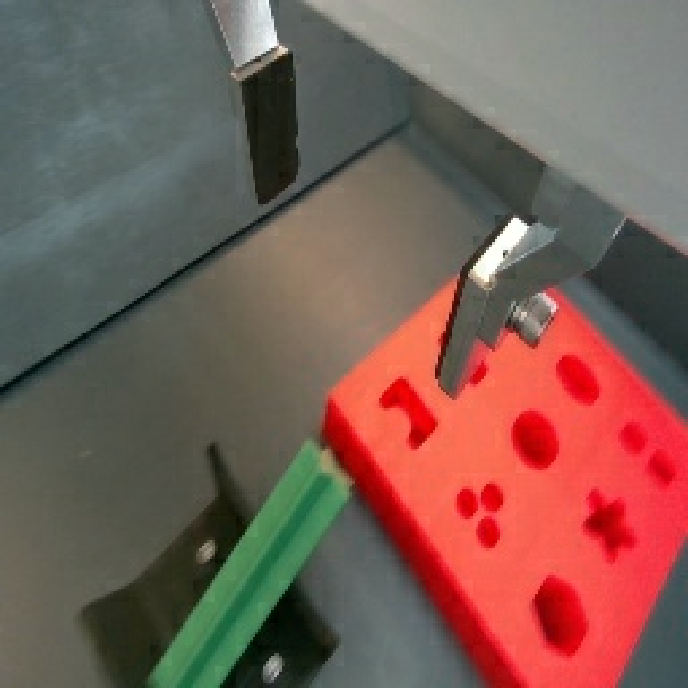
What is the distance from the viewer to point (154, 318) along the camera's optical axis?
392mm

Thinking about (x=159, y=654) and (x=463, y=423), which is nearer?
(x=159, y=654)

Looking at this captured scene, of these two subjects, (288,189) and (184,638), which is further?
(288,189)

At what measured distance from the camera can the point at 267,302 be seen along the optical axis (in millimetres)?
415

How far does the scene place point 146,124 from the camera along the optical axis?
38.8cm

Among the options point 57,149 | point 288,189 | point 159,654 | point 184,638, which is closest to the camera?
point 184,638

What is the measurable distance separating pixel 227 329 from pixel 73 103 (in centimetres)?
19.4

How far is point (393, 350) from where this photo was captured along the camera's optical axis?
0.347 meters

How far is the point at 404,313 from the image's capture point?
0.430 m

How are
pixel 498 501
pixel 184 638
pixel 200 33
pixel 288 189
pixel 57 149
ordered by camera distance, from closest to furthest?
pixel 184 638
pixel 498 501
pixel 57 149
pixel 200 33
pixel 288 189

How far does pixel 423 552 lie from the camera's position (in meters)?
0.295

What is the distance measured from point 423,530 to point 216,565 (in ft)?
0.489

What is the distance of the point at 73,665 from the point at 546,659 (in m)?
0.305

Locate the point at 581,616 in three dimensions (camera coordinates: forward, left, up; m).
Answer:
(0.277, -0.164, -0.137)

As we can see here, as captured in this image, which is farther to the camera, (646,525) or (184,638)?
(646,525)

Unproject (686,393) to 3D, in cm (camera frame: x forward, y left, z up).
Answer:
(42.9, -36.2, -3.9)

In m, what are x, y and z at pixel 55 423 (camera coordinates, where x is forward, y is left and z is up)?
(0.338, 0.229, -0.049)

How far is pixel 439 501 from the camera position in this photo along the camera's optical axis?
29.7 cm

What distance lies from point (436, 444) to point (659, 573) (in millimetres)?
168

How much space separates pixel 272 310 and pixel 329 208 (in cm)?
12.8

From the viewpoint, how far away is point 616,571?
0.291 meters

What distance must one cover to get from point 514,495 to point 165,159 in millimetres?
376

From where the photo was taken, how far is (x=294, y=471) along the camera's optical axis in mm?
240
